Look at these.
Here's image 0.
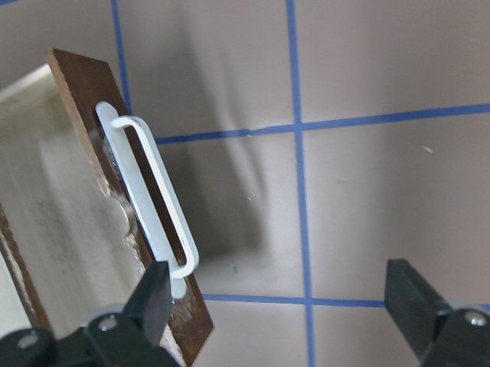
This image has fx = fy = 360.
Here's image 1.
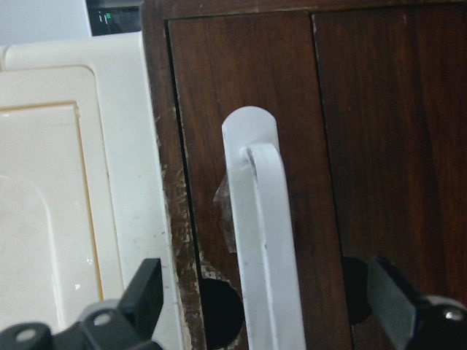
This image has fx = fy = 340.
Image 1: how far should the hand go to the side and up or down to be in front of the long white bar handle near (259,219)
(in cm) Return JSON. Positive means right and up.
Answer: {"right_cm": -0.2, "up_cm": 2.0}
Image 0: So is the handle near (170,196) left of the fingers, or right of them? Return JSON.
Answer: {"value": "left"}
